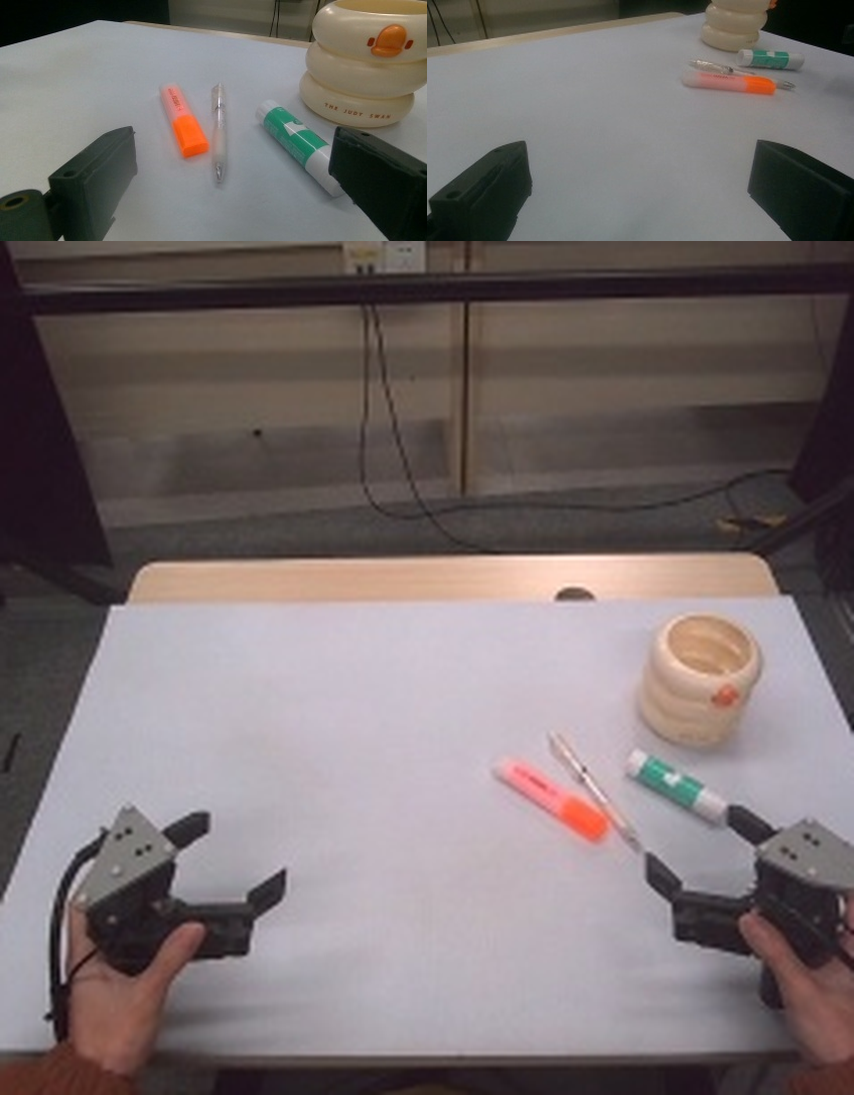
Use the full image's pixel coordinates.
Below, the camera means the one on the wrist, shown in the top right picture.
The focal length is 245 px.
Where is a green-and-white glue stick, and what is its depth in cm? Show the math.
Location: (770, 58)
Edge pixels: (737, 57), (803, 62)
Span in pixels = √((803 - 737)² + (62 - 57)²) = 66 px
Actual span ≈ 10.1 cm
Distance = focal length · actual span / span in pixels = 245 · 10.1 / 66 = 37.5 cm
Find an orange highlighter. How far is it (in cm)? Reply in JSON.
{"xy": [728, 82], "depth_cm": 31.8}
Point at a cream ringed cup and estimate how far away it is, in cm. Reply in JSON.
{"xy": [735, 23], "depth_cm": 39.6}
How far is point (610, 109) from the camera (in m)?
0.272
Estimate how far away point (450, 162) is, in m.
0.201
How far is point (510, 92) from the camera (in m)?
0.284
